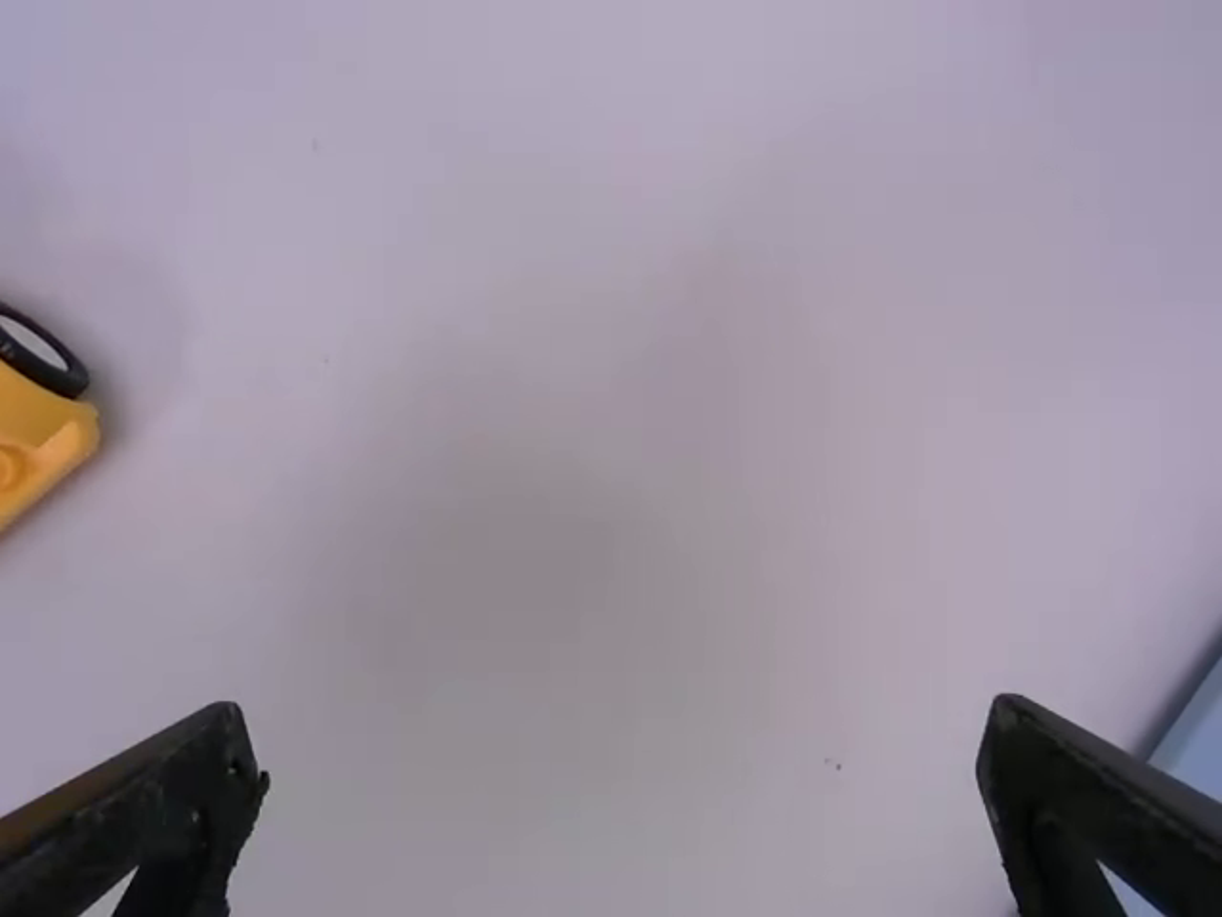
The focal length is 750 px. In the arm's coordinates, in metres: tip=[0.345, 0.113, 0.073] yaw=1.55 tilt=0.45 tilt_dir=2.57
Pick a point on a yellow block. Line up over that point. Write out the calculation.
Yellow block: pixel (48, 430)
Spot straight below the gripper: (518, 568)
Gap right in the image ~ -0.099 m
Gap up in the image ~ 0.040 m
Image right, in the arm's axes = (cos(yaw), sin(yaw)) = (cos(1.55), sin(1.55)) = (0.021, 1.000)
Image up, in the arm's axes = (-sin(yaw), cos(yaw)) = (-1.000, 0.021)
Move = gap right * image right + gap up * image up = -0.099 * (0.021, 1.000) + 0.040 * (-1.000, 0.021) = (-0.042, -0.098) m
New position = tip + move = (0.345, 0.113) + (-0.042, -0.098) = (0.303, 0.015) m
Distance to move = sqrt((-0.042)**2 + (-0.098)**2) = 0.107 m
Lined up before moving (within 0.02 m)? 0.107 >= 0.02, so no
